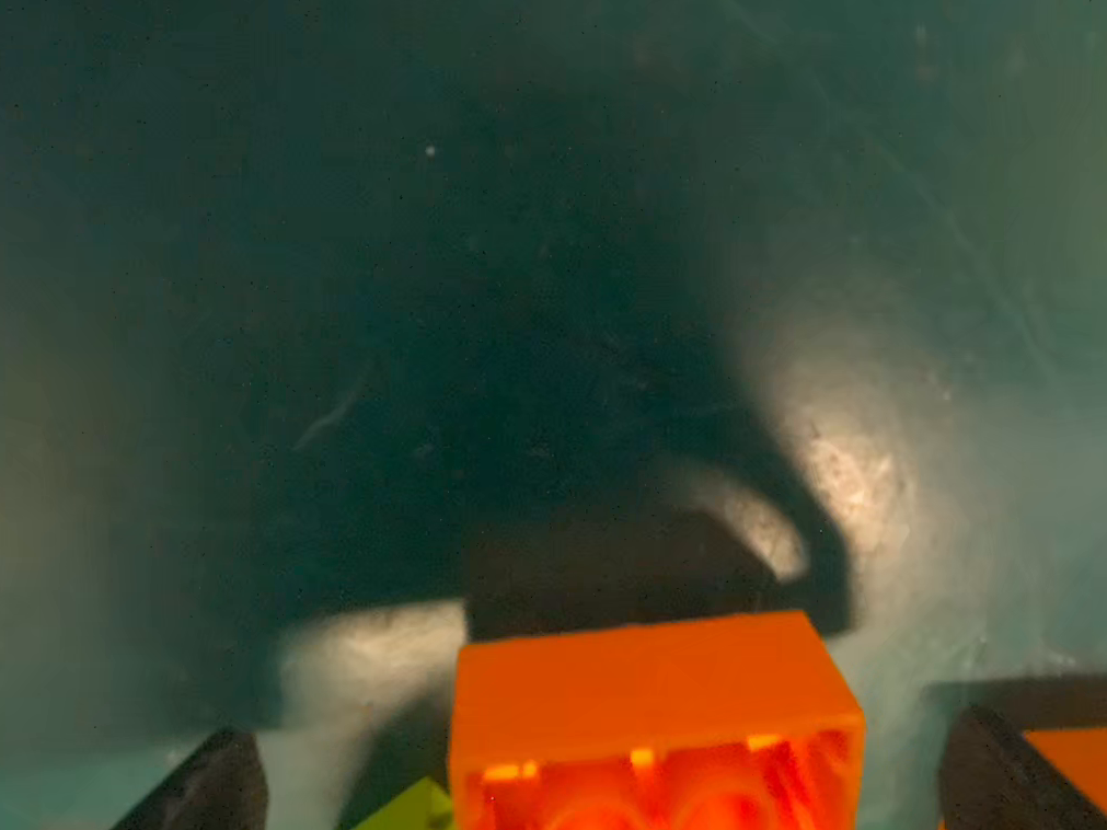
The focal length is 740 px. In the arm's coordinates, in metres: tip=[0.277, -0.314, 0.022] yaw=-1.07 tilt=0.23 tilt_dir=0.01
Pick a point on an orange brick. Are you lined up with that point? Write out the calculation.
Orange brick: pixel (654, 748)
Spot straight below the gripper: (581, 750)
Offset right in the picture ≈ 0.008 m
Offset up in the picture ≈ 0.006 m
Picture right, in the arm's axes = (cos(yaw), sin(yaw)) = (cos(-1.07), sin(-1.07)) = (0.480, -0.877)
Picture up, in the arm's axes = (-sin(yaw), cos(yaw)) = (0.877, 0.480)
Move = offset right * picture right + offset up * picture up = 0.008 * (0.480, -0.877) + 0.006 * (0.877, 0.480) = (0.009, -0.004) m
New position = tip + move = (0.277, -0.314) + (0.009, -0.004) = (0.286, -0.318) m
Length of the move = sqrt(0.009^2 + (-0.004)^2) = 0.010 m
Lined up (within 0.02 m)? 0.010 < 0.02, so yes
